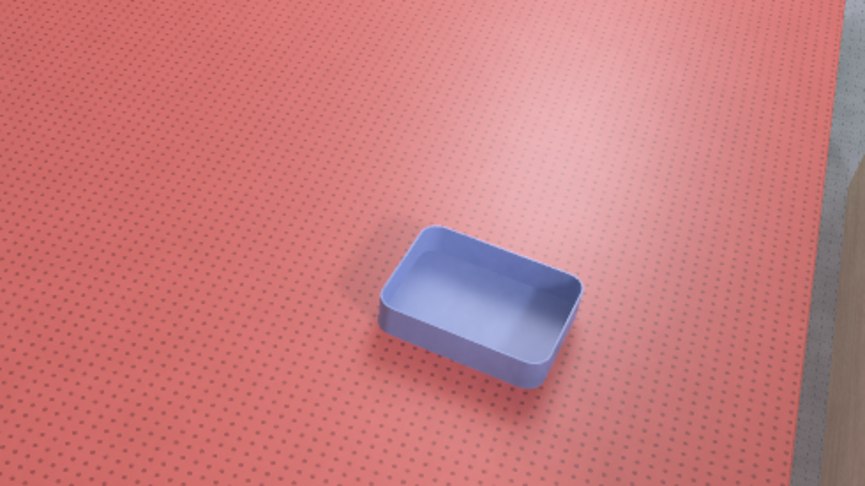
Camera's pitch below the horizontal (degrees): 44
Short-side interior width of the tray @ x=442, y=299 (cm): 13
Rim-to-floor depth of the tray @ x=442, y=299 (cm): 3
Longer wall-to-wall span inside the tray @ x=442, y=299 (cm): 17
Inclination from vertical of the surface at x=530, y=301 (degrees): 90
